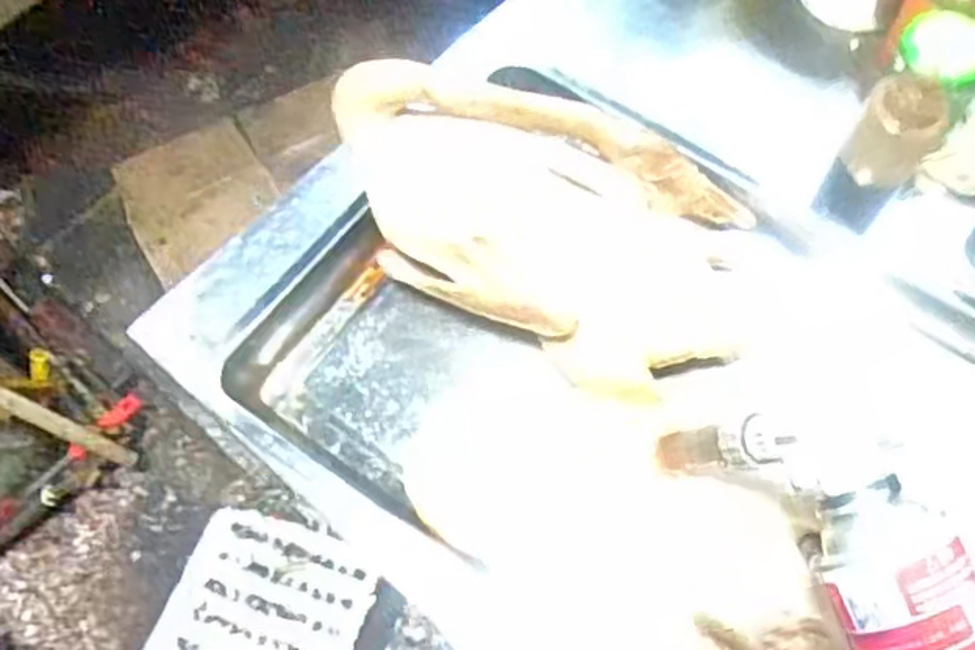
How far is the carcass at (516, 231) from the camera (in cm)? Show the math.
Opposite edges: (331, 97), (743, 342)
Actual size ~ 35.9 cm
Size in the image = sqrt((743 - 331)**2 + (342 - 97)**2) = 479 px
Focal length ~ 910 px
Depth = focal length * actual size / size in the image = 910 * 35.9 / 479 = 68.2 cm
